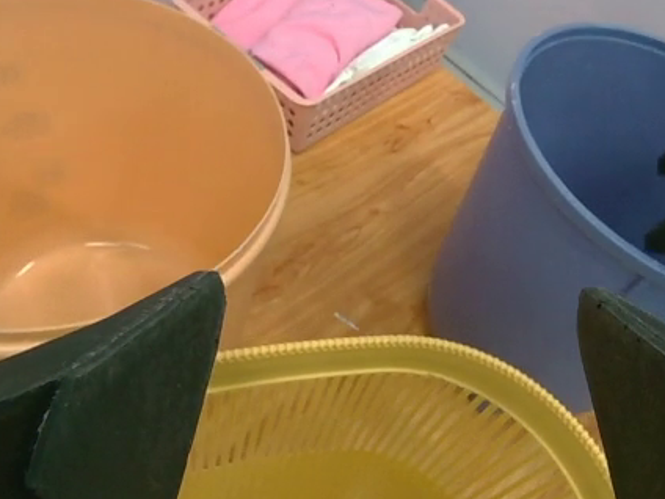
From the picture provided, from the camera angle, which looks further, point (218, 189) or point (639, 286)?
point (218, 189)

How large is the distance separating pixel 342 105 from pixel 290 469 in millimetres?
439

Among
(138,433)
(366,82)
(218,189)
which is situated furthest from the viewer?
(366,82)

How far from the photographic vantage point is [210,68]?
396mm

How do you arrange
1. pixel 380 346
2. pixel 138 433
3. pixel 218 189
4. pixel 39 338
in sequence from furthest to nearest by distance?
1. pixel 218 189
2. pixel 39 338
3. pixel 380 346
4. pixel 138 433

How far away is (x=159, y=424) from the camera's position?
11.8cm

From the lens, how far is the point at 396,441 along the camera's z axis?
0.29 metres

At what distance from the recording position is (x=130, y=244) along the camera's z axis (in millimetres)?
572

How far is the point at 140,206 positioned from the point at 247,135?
17.1 centimetres

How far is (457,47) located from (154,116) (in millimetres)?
582

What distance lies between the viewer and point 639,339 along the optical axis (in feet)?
0.34

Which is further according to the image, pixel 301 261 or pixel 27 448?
pixel 301 261

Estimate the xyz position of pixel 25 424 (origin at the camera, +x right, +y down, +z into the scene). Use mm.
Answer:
(-36, 21, 78)

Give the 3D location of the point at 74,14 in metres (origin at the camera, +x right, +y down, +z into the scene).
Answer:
(-0.160, -0.146, 0.390)

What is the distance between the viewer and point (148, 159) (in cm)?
48.0

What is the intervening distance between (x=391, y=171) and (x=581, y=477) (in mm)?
495

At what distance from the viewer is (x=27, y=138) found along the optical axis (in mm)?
454

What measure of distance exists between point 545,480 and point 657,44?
1.163ft

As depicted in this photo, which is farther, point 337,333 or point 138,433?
point 337,333

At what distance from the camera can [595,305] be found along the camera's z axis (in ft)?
0.43

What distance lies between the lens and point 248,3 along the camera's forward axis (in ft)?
2.33

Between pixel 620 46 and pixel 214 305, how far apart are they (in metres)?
0.42

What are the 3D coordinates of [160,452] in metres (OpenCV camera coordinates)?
(-0.032, 0.038, 0.119)
